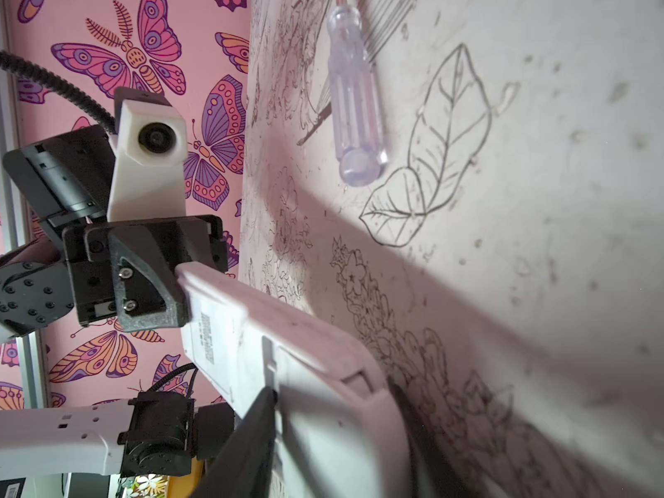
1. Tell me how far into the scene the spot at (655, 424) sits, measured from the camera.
1.7 inches.
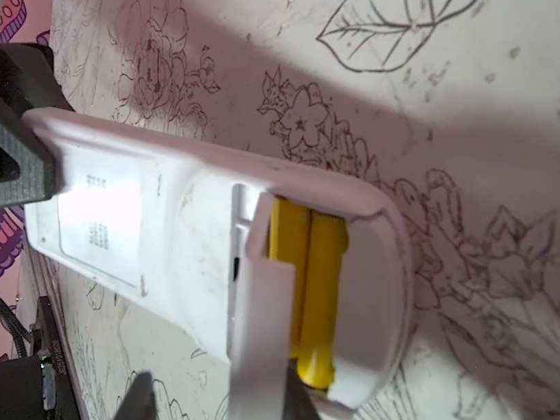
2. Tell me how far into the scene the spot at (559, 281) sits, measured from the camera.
3.8 inches.
